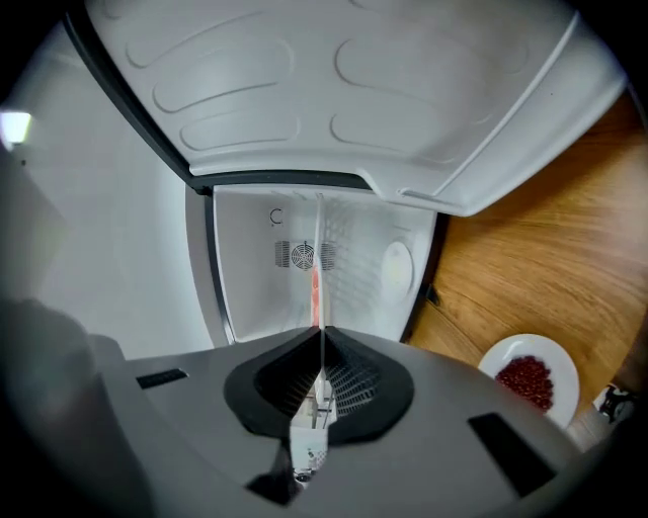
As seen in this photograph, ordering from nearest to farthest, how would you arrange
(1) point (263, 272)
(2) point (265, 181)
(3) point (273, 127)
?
(3) point (273, 127)
(2) point (265, 181)
(1) point (263, 272)

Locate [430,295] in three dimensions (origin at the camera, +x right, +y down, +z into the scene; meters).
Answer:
(0.227, 0.087, 0.283)

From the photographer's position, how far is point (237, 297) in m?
0.342

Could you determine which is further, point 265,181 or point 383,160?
point 265,181

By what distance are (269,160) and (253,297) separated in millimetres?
385

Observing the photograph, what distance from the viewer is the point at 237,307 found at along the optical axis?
34.2 cm

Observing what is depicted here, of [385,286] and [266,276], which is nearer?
[385,286]

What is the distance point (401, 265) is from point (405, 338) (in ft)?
0.612

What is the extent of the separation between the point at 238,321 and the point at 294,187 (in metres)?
0.346

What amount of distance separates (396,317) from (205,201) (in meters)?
0.493

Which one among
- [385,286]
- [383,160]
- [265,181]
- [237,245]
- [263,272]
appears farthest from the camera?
[263,272]

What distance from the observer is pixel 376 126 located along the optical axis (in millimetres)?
113

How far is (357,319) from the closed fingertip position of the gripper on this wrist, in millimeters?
410

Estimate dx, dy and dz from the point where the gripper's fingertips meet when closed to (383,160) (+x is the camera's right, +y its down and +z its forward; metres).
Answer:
(0.071, -0.157, 0.039)

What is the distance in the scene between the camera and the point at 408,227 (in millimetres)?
321

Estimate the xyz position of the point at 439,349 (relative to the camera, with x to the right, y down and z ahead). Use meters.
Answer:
(0.234, 0.192, 0.237)

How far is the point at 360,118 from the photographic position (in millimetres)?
108

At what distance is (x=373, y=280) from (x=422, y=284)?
0.224 m

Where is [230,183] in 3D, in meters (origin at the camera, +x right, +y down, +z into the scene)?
(-0.139, -0.106, 0.194)

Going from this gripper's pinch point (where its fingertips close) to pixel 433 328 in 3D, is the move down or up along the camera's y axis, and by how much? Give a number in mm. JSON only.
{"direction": "down", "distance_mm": 106}

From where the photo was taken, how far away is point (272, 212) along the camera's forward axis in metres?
0.445

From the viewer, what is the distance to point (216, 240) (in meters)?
0.263

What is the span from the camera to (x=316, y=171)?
0.564ft

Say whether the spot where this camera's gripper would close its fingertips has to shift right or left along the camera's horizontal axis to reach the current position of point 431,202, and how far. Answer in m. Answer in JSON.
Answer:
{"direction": "right", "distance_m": 0.121}

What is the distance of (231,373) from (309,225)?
434 millimetres

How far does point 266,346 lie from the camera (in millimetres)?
70

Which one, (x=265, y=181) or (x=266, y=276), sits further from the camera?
(x=266, y=276)
